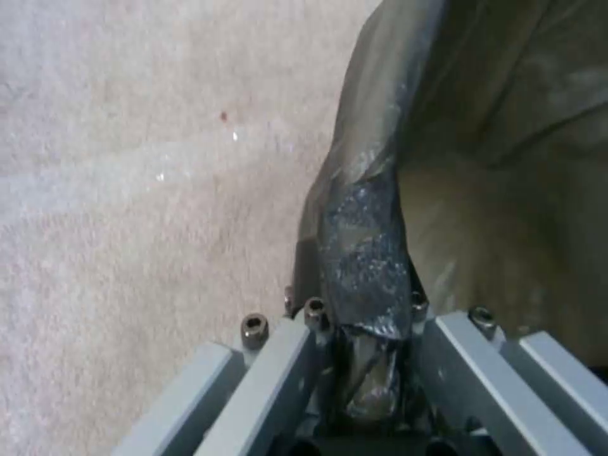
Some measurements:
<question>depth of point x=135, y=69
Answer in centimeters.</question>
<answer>Roughly 36.7 centimeters.</answer>
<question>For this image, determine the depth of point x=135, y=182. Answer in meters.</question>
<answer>Around 0.327 meters.</answer>
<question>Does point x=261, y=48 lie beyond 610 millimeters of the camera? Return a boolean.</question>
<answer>False</answer>
